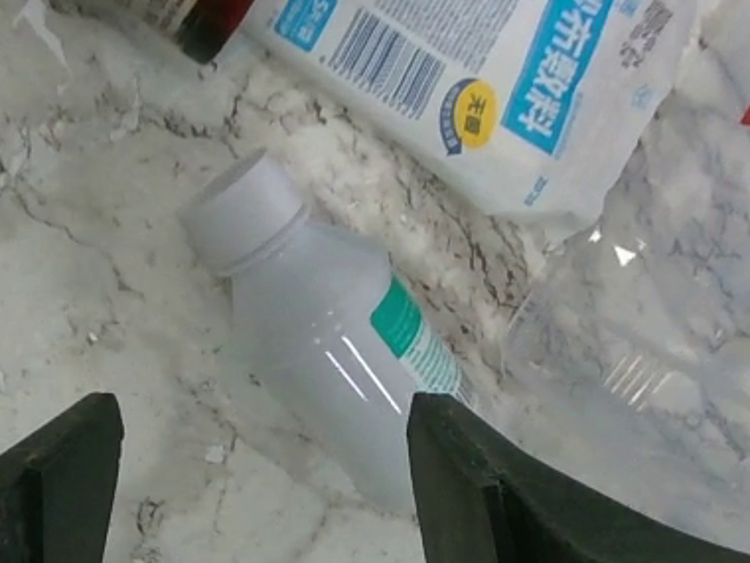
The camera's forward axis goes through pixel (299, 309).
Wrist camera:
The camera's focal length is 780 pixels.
<question>Determine where the white bottle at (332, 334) lies with respect to the gripper's fingertips, reporting x, y, z in mm with camera axes x right, y down, z forward.</question>
<answer>(15, -12, 40)</answer>
